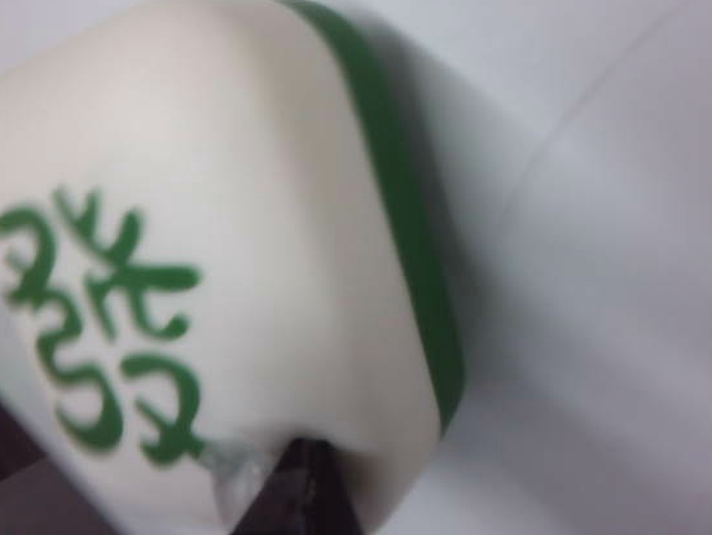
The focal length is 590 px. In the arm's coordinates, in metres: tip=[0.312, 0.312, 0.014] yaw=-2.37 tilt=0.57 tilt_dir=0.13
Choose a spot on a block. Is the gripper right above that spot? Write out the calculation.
Block: pixel (215, 226)
Spot straight below the gripper: (439, 327)
Offset right in the picture ≈ -0.016 m
Offset up in the picture ≈ 0.037 m
Picture right, in the arm's axes = (cos(yaw), sin(yaw)) = (cos(-2.37), sin(-2.37)) = (-0.717, -0.697)
Picture up, in the arm's axes = (-sin(yaw), cos(yaw)) = (0.697, -0.717)
Move = offset right * picture right + offset up * picture up = -0.016 * (-0.717, -0.697) + 0.037 * (0.697, -0.717) = (0.037, -0.015) m
Goal = tip + move = (0.312, 0.312) + (0.037, -0.015) = (0.349, 0.297) m
Length of the move = sqrt(0.037^2 + (-0.015)^2) = 0.040 m
Lined up (within 0.02 m)? 0.040 >= 0.02, so no
